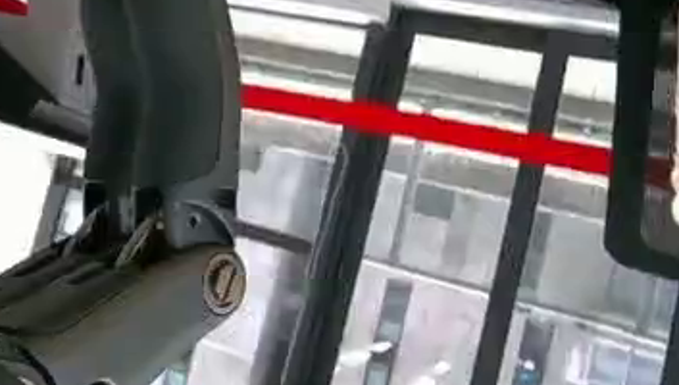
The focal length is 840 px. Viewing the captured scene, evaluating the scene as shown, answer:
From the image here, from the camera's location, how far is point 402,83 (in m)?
3.267

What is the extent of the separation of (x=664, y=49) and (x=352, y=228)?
6.892 ft

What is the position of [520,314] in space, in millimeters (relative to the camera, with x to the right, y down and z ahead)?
(566, 392, 2978)

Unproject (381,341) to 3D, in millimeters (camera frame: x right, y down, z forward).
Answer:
(126, 512, 3062)

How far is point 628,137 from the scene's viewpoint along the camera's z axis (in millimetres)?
1101

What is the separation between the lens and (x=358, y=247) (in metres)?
3.112

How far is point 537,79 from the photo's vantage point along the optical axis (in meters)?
3.158

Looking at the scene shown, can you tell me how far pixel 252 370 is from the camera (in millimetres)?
3135

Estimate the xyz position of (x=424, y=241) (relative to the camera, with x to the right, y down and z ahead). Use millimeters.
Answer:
(275, 165, 3075)

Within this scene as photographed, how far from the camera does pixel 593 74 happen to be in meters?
3.105

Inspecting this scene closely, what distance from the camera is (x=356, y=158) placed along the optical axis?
3123mm

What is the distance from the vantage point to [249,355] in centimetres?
314.4

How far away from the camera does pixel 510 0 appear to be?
118.78 inches
